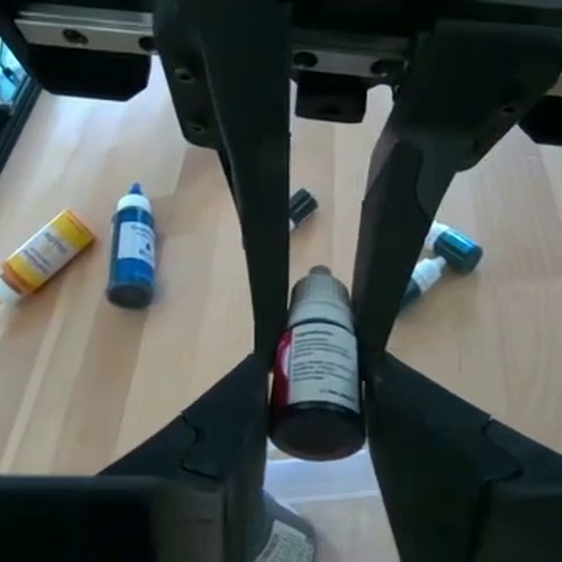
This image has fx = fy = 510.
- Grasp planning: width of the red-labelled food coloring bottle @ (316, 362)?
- 1.7 centimetres
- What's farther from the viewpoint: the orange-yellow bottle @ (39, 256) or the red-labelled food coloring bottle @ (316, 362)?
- the orange-yellow bottle
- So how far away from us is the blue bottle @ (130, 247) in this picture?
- 38.5 centimetres
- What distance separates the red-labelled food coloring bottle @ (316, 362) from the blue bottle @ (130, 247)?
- 30.9 centimetres
